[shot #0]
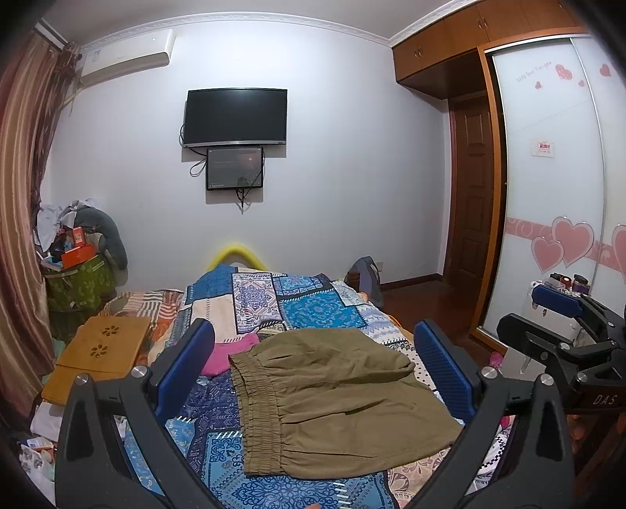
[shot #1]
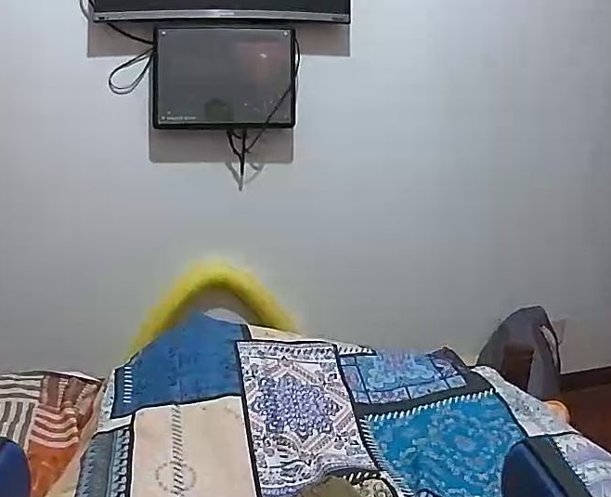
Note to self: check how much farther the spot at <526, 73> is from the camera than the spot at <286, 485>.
3.6 ft
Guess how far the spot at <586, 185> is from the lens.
6.4 ft
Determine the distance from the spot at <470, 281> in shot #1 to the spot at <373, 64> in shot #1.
2.6 ft
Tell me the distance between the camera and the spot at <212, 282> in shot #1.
5.5 ft
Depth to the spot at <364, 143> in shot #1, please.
5.7 ft
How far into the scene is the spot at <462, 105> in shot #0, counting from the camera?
5.9 ft
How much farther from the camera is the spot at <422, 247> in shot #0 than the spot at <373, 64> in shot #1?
2.2 ft
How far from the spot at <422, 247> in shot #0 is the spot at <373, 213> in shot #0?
2.5 ft
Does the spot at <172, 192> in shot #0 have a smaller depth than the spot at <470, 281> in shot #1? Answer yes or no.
yes
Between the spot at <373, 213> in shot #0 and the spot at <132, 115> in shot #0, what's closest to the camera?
the spot at <132, 115> in shot #0
